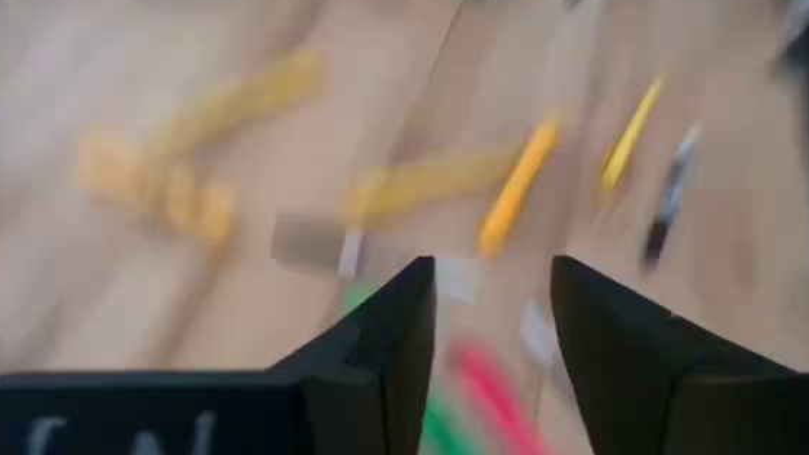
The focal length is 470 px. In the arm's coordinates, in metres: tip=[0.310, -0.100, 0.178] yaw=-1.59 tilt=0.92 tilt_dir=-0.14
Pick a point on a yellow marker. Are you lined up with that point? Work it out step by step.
Yellow marker: at (500, 221)
Spot straight below the gripper: (421, 409)
Offset right in the picture: about 0.047 m
Offset up in the picture: about 0.115 m
Picture right, in the arm's axes = (cos(yaw), sin(yaw)) = (cos(-1.59), sin(-1.59)) = (-0.019, -1.000)
Picture up, in the arm's axes = (-sin(yaw), cos(yaw)) = (1.000, -0.019)
Move = offset right * picture right + offset up * picture up = 0.047 * (-0.019, -1.000) + 0.115 * (1.000, -0.019) = (0.114, -0.049) m
Target = tip + move = (0.310, -0.100) + (0.114, -0.049) = (0.424, -0.149) m
Length of the move = sqrt(0.114^2 + (-0.049)^2) = 0.124 m
Lined up (within 0.02 m)? 0.124 >= 0.02, so no
